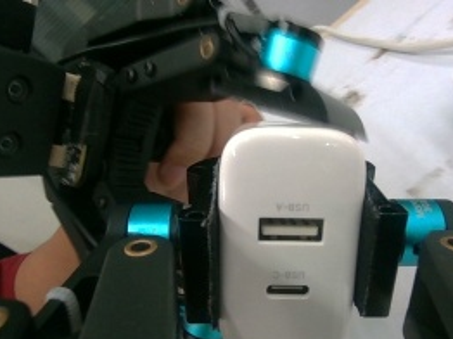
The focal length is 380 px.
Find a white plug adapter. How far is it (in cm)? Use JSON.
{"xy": [291, 166], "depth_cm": 8.3}
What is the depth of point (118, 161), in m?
0.15
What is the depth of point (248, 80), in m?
0.11
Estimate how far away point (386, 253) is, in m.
0.09
